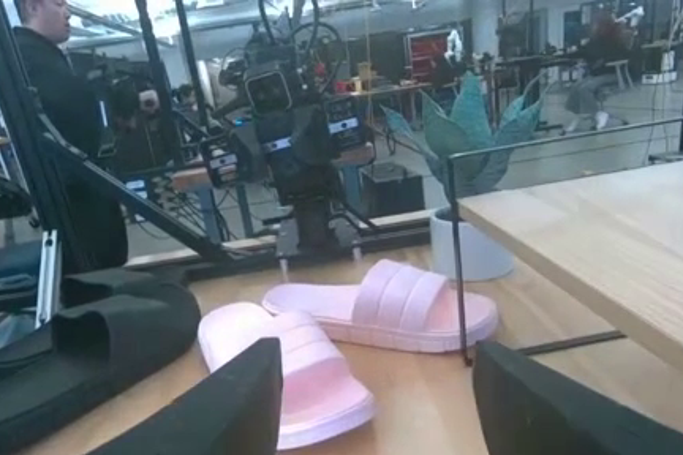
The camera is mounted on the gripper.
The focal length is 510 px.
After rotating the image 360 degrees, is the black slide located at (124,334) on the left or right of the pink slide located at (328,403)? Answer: Left
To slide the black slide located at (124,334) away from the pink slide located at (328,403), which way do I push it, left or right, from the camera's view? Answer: Left
